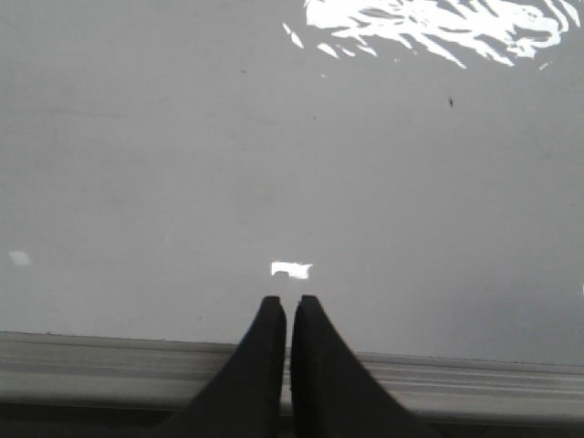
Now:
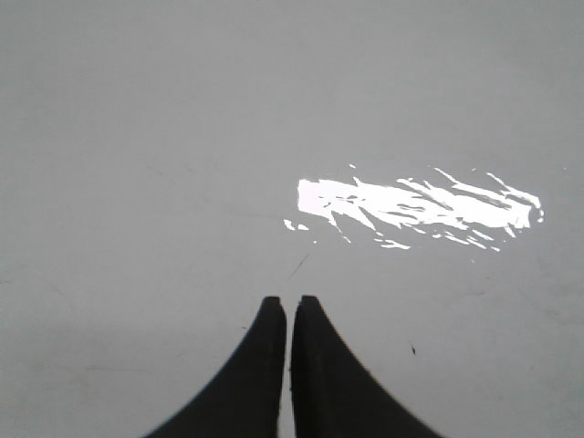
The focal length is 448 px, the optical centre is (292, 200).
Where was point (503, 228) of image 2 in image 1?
out of view
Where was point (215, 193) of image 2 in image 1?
out of view
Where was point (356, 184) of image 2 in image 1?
out of view
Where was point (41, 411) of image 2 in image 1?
[14, 146]
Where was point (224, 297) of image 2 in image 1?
[226, 22]
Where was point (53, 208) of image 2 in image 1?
out of view
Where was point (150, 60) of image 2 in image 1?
out of view
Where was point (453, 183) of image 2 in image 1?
out of view
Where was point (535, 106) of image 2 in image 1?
out of view
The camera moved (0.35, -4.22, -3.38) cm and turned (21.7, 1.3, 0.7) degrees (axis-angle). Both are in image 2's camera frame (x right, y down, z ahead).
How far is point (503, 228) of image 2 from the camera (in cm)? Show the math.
In image 1: out of view, so can't triangulate
Depth ≈ 23.0 cm
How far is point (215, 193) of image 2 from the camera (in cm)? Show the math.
In image 1: out of view, so can't triangulate
Depth ≈ 21.8 cm
